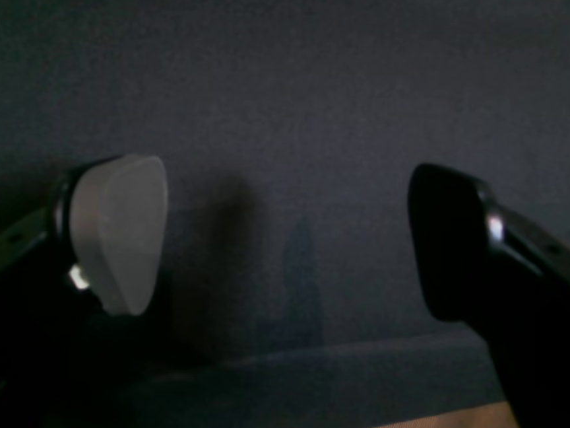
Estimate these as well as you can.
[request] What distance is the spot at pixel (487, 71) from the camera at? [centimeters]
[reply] 22.6 centimeters
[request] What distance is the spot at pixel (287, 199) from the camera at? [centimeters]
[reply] 18.8 centimeters
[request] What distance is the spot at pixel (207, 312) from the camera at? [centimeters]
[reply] 18.0 centimeters
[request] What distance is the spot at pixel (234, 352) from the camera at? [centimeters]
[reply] 18.6 centimeters
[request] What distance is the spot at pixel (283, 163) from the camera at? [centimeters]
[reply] 18.6 centimeters
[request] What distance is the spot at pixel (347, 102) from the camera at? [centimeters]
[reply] 19.5 centimeters
